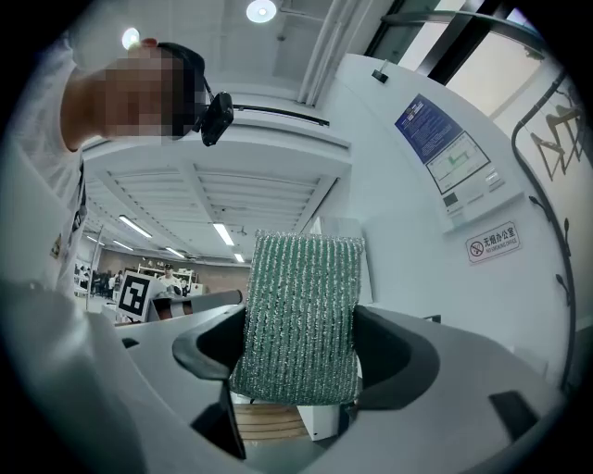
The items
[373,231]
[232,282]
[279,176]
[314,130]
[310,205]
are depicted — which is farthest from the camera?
[232,282]

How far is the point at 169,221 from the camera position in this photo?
2653mm

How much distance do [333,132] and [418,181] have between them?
3.697 feet

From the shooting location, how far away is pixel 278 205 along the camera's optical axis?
2.444 meters

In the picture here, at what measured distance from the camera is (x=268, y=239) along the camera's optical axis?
0.372 feet

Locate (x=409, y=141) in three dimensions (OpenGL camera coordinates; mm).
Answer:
(708, 609, -649)

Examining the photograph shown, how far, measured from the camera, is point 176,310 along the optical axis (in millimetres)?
138

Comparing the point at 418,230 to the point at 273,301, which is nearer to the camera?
the point at 273,301

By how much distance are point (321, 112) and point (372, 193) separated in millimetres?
2543

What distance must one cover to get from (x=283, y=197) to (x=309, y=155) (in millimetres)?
1062

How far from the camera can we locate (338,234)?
101.2 centimetres

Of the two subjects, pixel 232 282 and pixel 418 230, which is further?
pixel 232 282

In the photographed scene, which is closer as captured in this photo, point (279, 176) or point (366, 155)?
point (366, 155)

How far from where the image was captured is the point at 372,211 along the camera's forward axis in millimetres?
1040

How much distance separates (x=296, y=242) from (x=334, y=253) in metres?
0.031

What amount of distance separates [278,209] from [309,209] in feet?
1.951

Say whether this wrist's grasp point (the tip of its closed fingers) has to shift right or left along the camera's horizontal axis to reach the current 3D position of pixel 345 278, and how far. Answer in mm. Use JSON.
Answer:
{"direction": "right", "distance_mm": 42}

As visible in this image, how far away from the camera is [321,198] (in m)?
2.011

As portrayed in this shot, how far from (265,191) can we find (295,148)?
1002 millimetres

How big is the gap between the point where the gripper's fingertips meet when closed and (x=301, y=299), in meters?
0.017

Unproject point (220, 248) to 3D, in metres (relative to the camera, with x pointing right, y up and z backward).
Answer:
(-2.513, -0.393, -4.228)

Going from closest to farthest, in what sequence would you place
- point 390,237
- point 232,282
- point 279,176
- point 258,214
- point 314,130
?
point 390,237, point 314,130, point 279,176, point 258,214, point 232,282

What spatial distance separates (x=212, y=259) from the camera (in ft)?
16.505

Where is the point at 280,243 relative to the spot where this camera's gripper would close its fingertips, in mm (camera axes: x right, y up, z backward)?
(-7, 48, -5)

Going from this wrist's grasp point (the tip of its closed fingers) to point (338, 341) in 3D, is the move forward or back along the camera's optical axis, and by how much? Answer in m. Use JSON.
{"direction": "back", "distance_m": 0.024}

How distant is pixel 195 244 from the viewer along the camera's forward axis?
397.3 centimetres

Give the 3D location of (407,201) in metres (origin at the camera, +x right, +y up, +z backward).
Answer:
(0.683, 0.221, -0.733)
